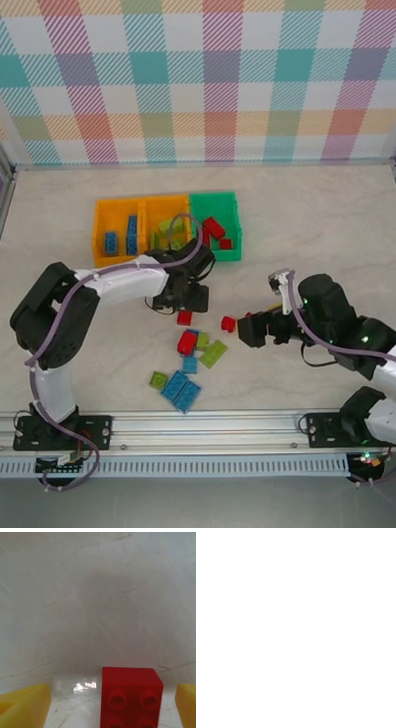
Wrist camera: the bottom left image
Q1. Which side of the fingers is the red lego at (131, 696) on, and how far over?
A1. 9 mm to the right.

Q2. Compute the depth of the red lego at (131, 696) in camera coordinates.
A2. 81 mm.

